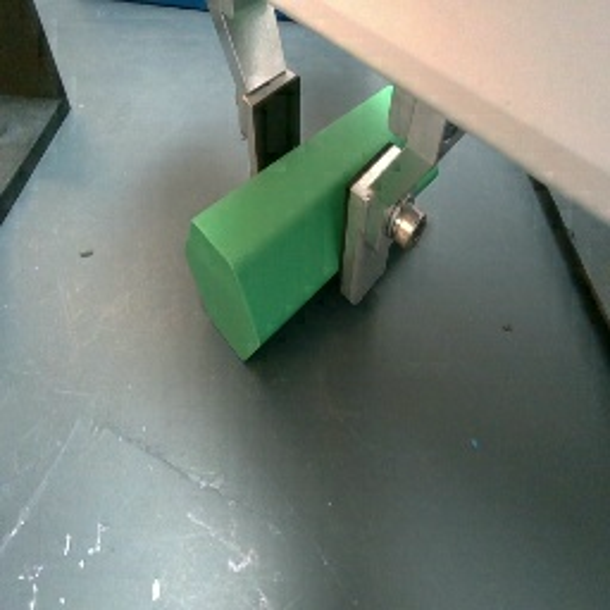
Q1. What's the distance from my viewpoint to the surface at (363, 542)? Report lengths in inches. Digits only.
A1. 4.1

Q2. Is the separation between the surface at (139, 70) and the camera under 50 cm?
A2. Yes

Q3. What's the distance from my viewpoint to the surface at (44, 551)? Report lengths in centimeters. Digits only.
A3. 10.1

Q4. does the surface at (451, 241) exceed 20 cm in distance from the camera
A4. No

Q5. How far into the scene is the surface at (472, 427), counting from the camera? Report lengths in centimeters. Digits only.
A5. 12.3

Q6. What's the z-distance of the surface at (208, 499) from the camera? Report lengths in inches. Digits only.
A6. 4.3

